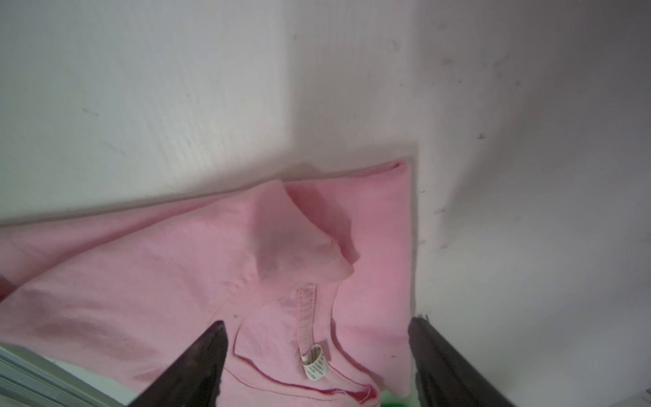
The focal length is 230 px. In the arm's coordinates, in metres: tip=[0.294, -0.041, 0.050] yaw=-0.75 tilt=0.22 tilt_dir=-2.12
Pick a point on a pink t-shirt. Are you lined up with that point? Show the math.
Pink t-shirt: at (288, 260)
Spot straight below the gripper: (320, 275)
Offset right in the image: about -0.015 m
Offset up in the image: about 0.010 m
Image right, in the arm's axes = (cos(yaw), sin(yaw)) = (cos(-0.75), sin(-0.75)) = (0.732, -0.682)
Image up, in the arm's axes = (-sin(yaw), cos(yaw)) = (0.682, 0.732)
Move = offset right * image right + offset up * image up = -0.015 * (0.732, -0.682) + 0.010 * (0.682, 0.732) = (-0.004, 0.018) m
Target = tip + move = (0.294, -0.041) + (-0.004, 0.018) = (0.290, -0.023) m
Distance to move = sqrt((-0.004)^2 + 0.018^2) = 0.018 m
Lined up (within 0.02 m)? 0.018 < 0.02, so yes
